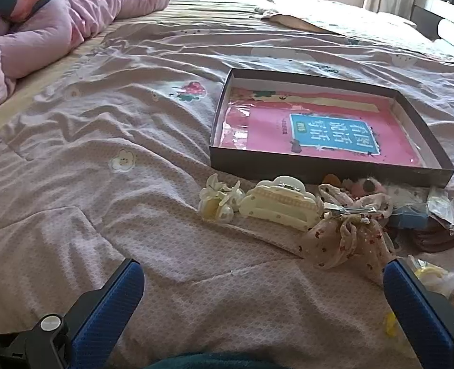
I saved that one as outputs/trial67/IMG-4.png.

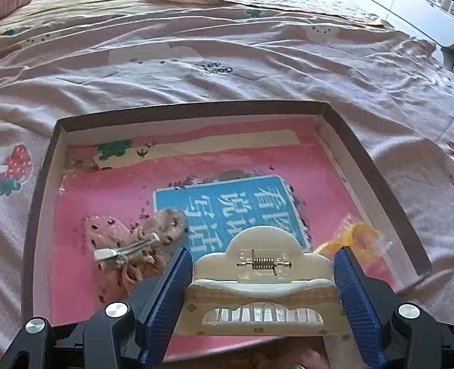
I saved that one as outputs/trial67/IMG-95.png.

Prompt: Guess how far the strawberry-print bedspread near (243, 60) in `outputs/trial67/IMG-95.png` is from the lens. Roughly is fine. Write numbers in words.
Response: forty-three centimetres

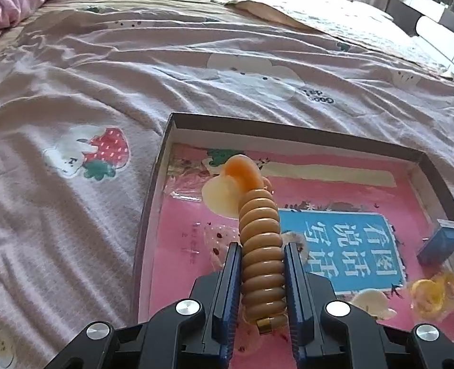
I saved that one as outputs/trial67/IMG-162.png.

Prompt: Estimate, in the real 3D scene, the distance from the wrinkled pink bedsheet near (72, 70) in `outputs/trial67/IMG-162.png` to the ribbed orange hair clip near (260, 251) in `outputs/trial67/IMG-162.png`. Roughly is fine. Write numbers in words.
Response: forty centimetres

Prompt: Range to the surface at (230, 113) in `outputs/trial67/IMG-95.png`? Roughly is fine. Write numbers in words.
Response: thirty-one centimetres

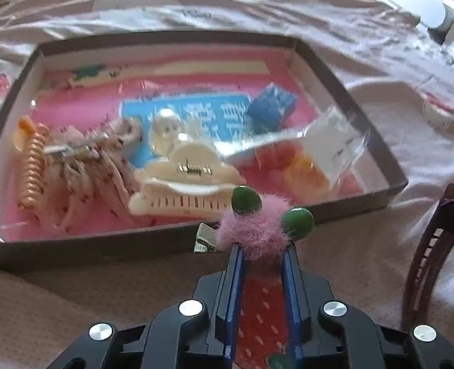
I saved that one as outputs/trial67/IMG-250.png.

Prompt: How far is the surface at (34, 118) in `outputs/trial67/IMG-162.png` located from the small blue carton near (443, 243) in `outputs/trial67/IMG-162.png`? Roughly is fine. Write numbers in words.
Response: forty-five centimetres

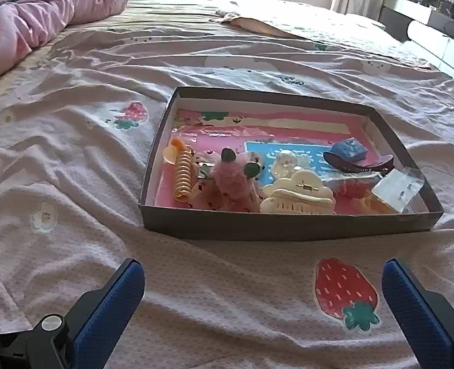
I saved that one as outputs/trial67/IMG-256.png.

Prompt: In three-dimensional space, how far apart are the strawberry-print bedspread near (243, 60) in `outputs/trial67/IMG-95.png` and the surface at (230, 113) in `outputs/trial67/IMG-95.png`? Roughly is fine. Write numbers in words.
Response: seventeen centimetres

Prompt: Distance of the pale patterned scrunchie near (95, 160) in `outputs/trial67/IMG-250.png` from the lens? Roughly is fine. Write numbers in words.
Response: seventeen centimetres

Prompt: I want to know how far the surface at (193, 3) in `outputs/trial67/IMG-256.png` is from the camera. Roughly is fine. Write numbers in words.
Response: one hundred twenty-two centimetres

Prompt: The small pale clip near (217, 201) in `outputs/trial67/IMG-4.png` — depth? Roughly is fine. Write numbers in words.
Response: twenty-seven centimetres

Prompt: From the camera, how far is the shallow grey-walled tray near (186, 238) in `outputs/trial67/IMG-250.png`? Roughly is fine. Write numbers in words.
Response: fifteen centimetres

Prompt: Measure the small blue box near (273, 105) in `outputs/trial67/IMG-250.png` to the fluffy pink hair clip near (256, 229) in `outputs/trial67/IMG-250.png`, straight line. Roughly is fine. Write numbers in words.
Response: fifteen centimetres

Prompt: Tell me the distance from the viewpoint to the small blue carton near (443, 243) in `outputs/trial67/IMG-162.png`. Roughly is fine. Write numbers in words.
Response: twenty-one centimetres

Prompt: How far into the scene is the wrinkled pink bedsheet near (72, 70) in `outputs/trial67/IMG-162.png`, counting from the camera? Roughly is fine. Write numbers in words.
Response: thirty-seven centimetres

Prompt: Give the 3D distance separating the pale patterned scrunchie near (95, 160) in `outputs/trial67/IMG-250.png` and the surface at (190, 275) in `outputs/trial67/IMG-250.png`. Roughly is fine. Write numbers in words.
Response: nine centimetres

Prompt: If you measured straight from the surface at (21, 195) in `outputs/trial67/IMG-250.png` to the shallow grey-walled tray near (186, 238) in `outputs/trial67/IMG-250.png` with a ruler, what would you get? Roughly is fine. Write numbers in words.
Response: twelve centimetres

